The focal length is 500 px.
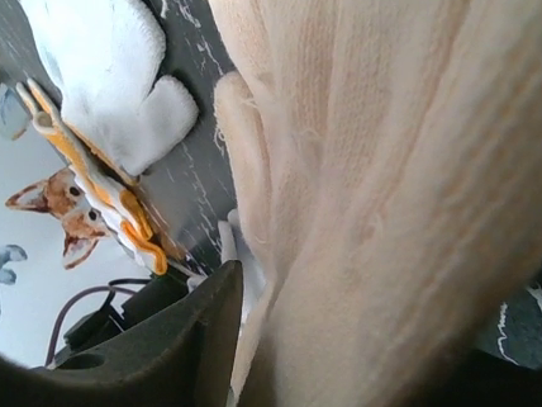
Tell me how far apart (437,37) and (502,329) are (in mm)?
104

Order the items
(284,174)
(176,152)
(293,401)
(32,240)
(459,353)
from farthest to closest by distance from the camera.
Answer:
1. (32,240)
2. (176,152)
3. (284,174)
4. (293,401)
5. (459,353)

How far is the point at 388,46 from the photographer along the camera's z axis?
0.076 meters

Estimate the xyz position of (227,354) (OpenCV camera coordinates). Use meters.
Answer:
(-0.010, 0.037, 0.121)

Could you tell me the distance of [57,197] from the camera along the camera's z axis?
0.801 meters

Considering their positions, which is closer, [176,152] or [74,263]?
[176,152]

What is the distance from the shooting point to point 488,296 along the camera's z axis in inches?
2.37

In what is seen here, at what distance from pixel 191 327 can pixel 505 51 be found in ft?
0.221

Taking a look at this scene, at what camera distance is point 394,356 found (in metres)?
0.066

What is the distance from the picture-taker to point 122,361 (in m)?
0.074

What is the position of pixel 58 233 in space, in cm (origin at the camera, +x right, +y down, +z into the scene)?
(-33.7, 4.8, 80.7)

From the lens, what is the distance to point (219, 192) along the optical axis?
0.861 feet

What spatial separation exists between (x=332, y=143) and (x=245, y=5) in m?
0.049

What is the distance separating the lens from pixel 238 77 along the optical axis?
0.492 ft

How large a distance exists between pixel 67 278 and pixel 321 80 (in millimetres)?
804

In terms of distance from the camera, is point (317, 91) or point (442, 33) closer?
point (442, 33)

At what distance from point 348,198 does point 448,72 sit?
0.030 meters

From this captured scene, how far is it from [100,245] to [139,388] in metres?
0.830

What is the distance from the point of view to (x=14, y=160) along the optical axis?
0.766 metres

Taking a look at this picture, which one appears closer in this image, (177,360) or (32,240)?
(177,360)

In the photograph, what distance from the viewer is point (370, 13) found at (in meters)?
0.078

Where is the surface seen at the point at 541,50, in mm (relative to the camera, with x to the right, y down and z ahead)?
(28, -16, 50)

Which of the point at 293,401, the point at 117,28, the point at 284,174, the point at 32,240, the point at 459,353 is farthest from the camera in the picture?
the point at 32,240
